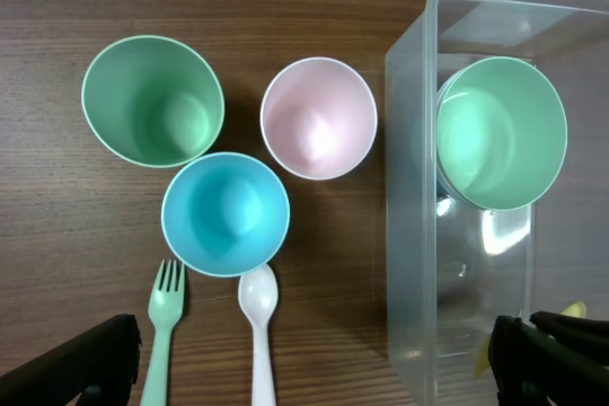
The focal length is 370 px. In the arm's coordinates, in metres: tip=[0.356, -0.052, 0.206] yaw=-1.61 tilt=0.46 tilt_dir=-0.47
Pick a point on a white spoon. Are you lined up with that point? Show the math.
White spoon: pixel (256, 287)
Where the gripper would land: (270, 248)
Offset right in the image: about -0.005 m
Offset up in the image: about -0.044 m
Image right, in the arm's axes = (cos(yaw), sin(yaw)) = (cos(-1.61), sin(-1.61)) = (-0.039, -0.999)
Image up, in the arm's axes = (-sin(yaw), cos(yaw)) = (0.999, -0.039)
Move = offset right * image right + offset up * image up = -0.005 * (-0.039, -0.999) + (-0.044) * (0.999, -0.039) = (-0.044, 0.007) m
New position = tip + move = (0.356, -0.052) + (-0.044, 0.007) = (0.312, -0.045) m
Length of the move = sqrt((-0.044)^2 + 0.007^2) = 0.045 m
Lined up (within 0.02 m)? 0.045 >= 0.02, so no
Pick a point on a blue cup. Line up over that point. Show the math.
Blue cup: pixel (227, 208)
Where the gripper would land: (270, 248)
Offset right in the image: about -0.029 m
Offset up in the image: about 0.022 m
Image right, in the arm's axes = (cos(yaw), sin(yaw)) = (cos(-1.61), sin(-1.61)) = (-0.039, -0.999)
Image up, in the arm's axes = (-sin(yaw), cos(yaw)) = (0.999, -0.039)
Move = offset right * image right + offset up * image up = -0.029 * (-0.039, -0.999) + 0.022 * (0.999, -0.039) = (0.023, 0.028) m
New position = tip + move = (0.356, -0.052) + (0.023, 0.028) = (0.379, -0.024) m
Length of the move = sqrt(0.023^2 + 0.028^2) = 0.036 m
Lined up before moving (within 0.02 m)? 0.036 >= 0.02, so no
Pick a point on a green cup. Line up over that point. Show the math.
Green cup: pixel (500, 113)
Where the gripper would land: (270, 248)
Offset right in the image: about 0.210 m
Offset up in the image: about 0.108 m
Image right, in the arm's axes = (cos(yaw), sin(yaw)) = (cos(-1.61), sin(-1.61)) = (-0.039, -0.999)
Image up, in the arm's axes = (-sin(yaw), cos(yaw)) = (0.999, -0.039)
Move = offset right * image right + offset up * image up = 0.210 * (-0.039, -0.999) + 0.108 * (0.999, -0.039) = (0.100, -0.214) m
New position = tip + move = (0.356, -0.052) + (0.100, -0.214) = (0.456, -0.266) m
Length of the move = sqrt(0.100^2 + (-0.214)^2) = 0.236 m
Lined up before moving (within 0.02 m)? 0.236 >= 0.02, so no
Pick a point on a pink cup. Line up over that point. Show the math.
Pink cup: pixel (319, 116)
Where the gripper would land: (270, 248)
Offset right in the image: about 0.047 m
Offset up in the image: about 0.100 m
Image right, in the arm's axes = (cos(yaw), sin(yaw)) = (cos(-1.61), sin(-1.61)) = (-0.039, -0.999)
Image up, in the arm's axes = (-sin(yaw), cos(yaw)) = (0.999, -0.039)
Move = offset right * image right + offset up * image up = 0.047 * (-0.039, -0.999) + 0.100 * (0.999, -0.039) = (0.098, -0.051) m
New position = tip + move = (0.356, -0.052) + (0.098, -0.051) = (0.454, -0.103) m
Length of the move = sqrt(0.098^2 + (-0.051)^2) = 0.110 m
Lined up before moving (within 0.02 m)? 0.110 >= 0.02, so no
